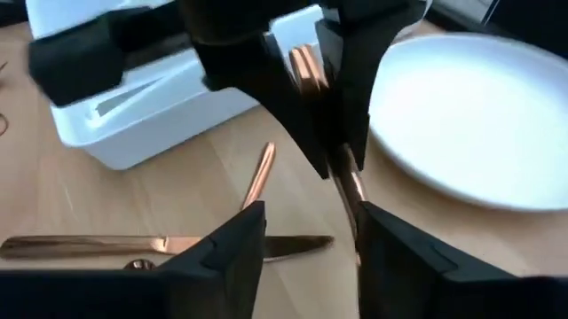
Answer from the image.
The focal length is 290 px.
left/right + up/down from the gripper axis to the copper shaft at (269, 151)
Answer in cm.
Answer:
2.5 cm left, 2.2 cm down
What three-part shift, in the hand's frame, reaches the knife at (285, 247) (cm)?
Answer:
1.1 cm left, 6.6 cm down, 6.5 cm forward
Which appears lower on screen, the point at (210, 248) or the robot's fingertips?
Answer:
the point at (210, 248)
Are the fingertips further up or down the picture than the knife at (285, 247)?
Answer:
up
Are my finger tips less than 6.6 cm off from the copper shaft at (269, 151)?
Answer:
no
